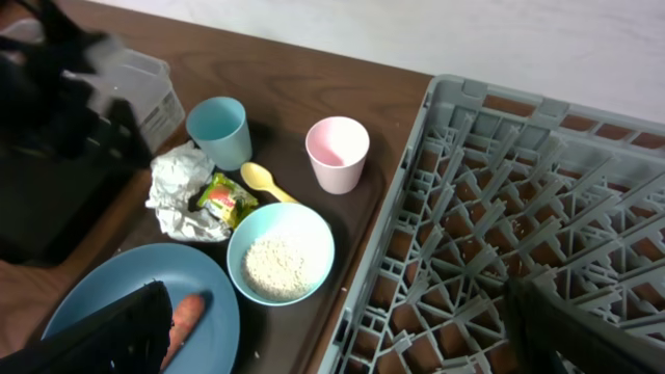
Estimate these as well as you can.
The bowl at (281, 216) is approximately 12.1cm in width.
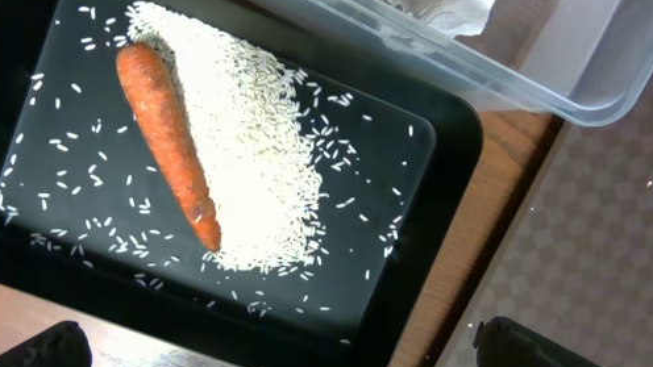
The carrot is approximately 2.4cm in width.
